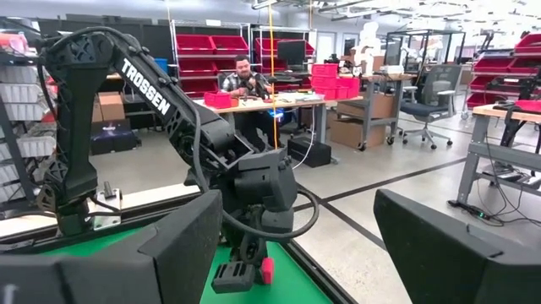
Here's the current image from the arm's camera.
Q1. So which is further, the spot at (x=290, y=56) or the spot at (x=357, y=192)?
A: the spot at (x=357, y=192)
B: the spot at (x=290, y=56)
A1. B

Q2. So which is further, the spot at (x=60, y=247) or the spot at (x=206, y=101)?
A: the spot at (x=206, y=101)
B: the spot at (x=60, y=247)
A2. A

Q3. So which is further, the spot at (x=79, y=43) or the spot at (x=339, y=187)?
A: the spot at (x=79, y=43)
B: the spot at (x=339, y=187)
A3. B

